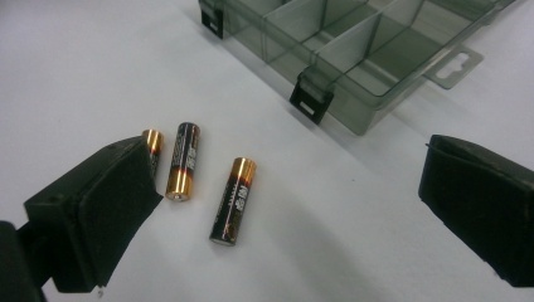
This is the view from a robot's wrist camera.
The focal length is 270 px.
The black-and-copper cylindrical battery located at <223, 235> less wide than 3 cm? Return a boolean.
true
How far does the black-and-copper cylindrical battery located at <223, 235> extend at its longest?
roughly 5.0 cm
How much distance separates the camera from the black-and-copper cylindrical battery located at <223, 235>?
roughly 14.1 cm
